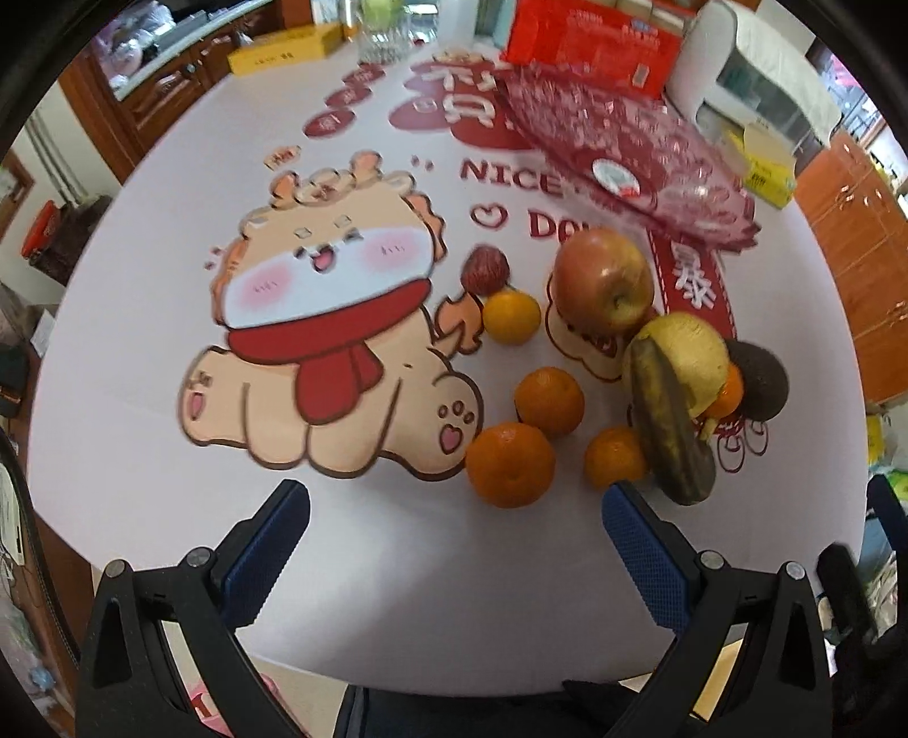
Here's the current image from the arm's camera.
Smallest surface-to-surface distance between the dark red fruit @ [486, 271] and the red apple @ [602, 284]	2.6 cm
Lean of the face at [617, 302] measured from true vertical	33°
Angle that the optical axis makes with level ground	71°
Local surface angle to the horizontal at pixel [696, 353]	20°
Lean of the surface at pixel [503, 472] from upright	72°
